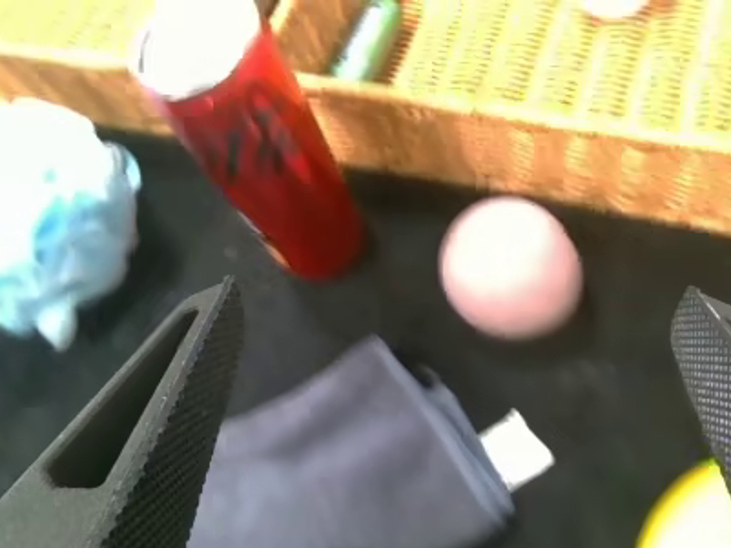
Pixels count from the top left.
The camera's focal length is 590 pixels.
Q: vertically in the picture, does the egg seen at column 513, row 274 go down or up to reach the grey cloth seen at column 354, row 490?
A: Down.
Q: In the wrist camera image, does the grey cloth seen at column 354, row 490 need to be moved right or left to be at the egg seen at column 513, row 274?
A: Right.
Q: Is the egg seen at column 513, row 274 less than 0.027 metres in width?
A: No.
